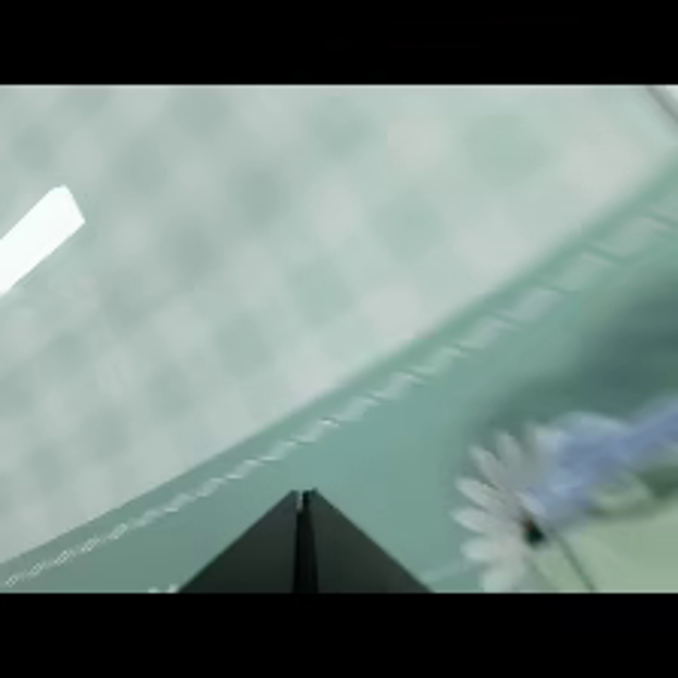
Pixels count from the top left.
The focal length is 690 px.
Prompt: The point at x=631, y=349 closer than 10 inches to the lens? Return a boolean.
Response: False

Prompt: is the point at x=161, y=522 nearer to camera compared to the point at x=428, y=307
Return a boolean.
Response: False

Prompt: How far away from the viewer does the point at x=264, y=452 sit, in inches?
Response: 20.1 inches

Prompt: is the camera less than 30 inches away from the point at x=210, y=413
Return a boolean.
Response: True

